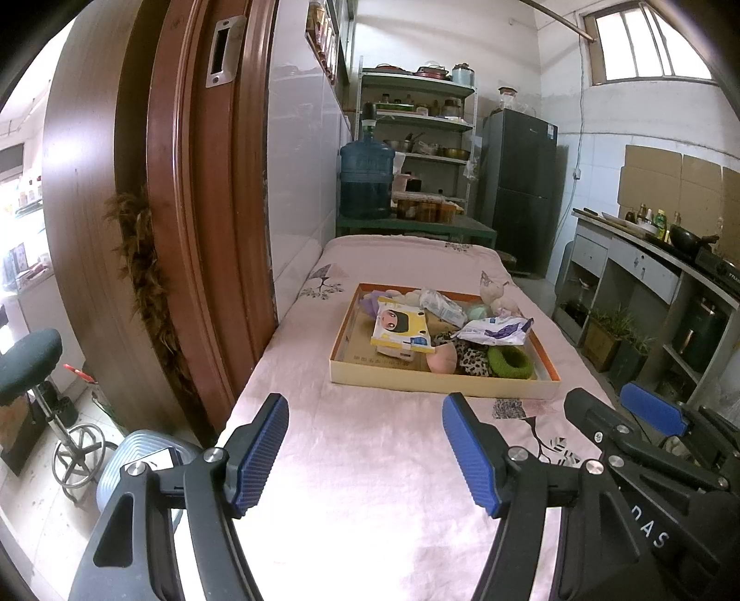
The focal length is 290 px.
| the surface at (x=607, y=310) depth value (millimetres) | 1177 |
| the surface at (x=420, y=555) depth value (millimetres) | 162 |
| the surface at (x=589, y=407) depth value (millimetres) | 102 |
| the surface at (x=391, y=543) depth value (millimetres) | 173 |
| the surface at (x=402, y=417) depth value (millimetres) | 295 |
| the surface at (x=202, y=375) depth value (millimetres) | 404 |
